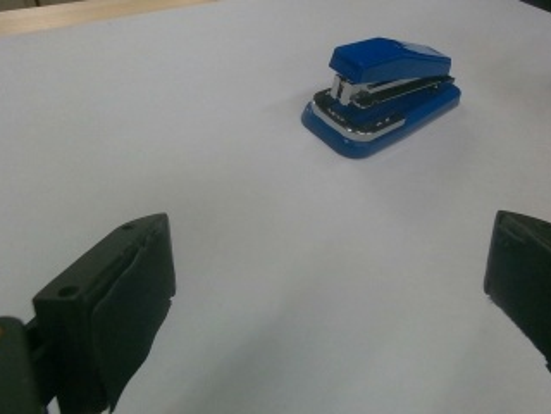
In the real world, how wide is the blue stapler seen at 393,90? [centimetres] My estimate is 6.9 cm.
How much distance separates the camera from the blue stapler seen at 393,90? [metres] I'd estimate 0.253 m.
